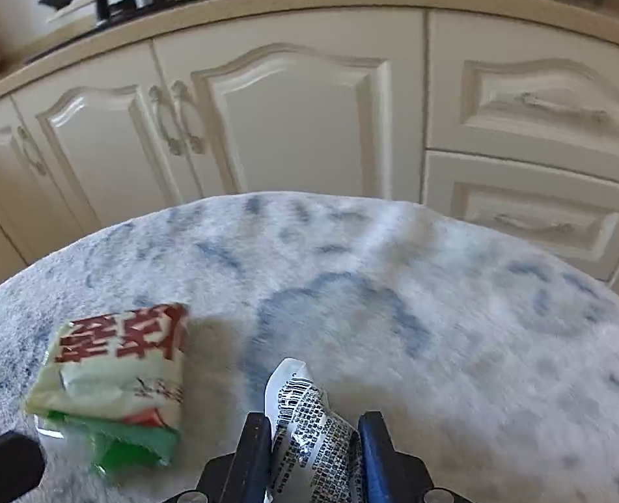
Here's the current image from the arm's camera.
Distance of the spot at 120,71 from the lens? Measure in millimetres. Number only.
577
The spot at 249,446 — depth? Measure in millimetres. Number only.
93
How far off is the spot at 367,454 from whoever took this picture? Measure in millimetres. Number only.
96
What depth does the camera see the spot at 453,302 at? Measure in millimetres. Number only.
155
what is distance of the spot at 435,88 to the camera
Measure in millimetres. Number only.
500
Estimate the distance that separates the spot at 480,66 and the spot at 127,475. Measure in millimetres. Number only.
553
